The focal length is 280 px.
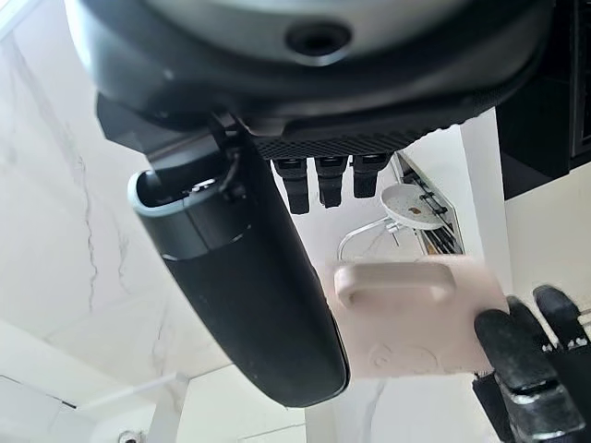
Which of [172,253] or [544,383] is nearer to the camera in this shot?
[172,253]

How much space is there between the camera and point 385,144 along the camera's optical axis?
80 mm

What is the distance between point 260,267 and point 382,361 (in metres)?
0.142

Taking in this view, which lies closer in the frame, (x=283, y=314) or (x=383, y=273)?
(x=283, y=314)

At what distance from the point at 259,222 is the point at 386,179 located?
79.8cm

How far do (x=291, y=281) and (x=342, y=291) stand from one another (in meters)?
0.097

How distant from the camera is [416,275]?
0.160m

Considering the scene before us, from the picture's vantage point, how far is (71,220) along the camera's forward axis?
0.877 meters

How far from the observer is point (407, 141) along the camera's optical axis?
0.078m

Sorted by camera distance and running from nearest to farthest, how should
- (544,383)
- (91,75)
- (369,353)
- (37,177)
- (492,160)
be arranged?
(91,75)
(544,383)
(369,353)
(492,160)
(37,177)

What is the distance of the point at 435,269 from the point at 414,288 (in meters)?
0.016

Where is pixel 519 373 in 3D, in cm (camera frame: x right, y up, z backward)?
(10.0, -6.3, -12.5)

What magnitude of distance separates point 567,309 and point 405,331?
0.085 meters

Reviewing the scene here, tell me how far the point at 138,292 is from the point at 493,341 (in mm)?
1221

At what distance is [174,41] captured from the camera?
41 mm

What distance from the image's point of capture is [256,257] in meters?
0.063

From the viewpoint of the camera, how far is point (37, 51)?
0.627m

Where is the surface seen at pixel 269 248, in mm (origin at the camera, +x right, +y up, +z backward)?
(-6, -4, -64)

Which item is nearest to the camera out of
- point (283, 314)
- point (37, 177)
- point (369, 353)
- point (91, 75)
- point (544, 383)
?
point (91, 75)

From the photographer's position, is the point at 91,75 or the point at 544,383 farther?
the point at 544,383

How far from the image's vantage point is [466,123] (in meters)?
0.313

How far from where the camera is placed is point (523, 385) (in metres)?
0.123

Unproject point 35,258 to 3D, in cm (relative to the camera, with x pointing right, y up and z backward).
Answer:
(-89.7, -9.2, -95.4)
